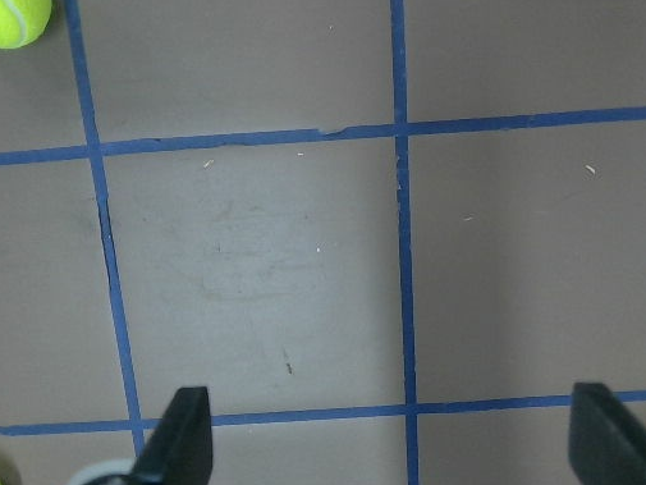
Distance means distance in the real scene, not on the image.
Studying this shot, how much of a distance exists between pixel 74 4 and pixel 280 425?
0.370 metres

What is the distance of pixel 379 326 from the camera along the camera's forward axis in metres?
0.489

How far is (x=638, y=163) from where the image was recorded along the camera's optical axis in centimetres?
45.7

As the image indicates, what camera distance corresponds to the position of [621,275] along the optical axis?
0.475m

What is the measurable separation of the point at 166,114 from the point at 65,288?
6.53 inches

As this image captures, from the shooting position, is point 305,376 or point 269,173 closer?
point 269,173

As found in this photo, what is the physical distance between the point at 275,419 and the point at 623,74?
0.392 meters

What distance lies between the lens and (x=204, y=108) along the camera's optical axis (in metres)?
0.459

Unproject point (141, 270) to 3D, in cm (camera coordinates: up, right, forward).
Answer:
(-2.3, -14.7, 48.6)

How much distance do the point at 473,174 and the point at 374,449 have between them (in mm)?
249

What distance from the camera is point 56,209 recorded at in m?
0.478

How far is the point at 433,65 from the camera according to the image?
447 mm

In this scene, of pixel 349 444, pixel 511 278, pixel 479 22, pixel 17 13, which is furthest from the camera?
pixel 349 444

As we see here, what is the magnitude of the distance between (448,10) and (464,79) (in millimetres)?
51

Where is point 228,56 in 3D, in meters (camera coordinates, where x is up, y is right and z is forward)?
(0.139, -0.071, 0.451)

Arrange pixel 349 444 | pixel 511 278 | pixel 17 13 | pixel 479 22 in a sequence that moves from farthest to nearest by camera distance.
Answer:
pixel 349 444
pixel 511 278
pixel 479 22
pixel 17 13

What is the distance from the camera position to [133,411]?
0.510m

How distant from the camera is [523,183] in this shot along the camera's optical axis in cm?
46.3

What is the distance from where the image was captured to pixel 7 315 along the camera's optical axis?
497 mm

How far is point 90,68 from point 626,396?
0.507 m

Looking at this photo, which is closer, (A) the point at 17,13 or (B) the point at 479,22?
(A) the point at 17,13

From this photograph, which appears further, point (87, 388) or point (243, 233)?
point (87, 388)

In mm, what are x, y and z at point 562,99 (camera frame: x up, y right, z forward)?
(109, 182, 449)
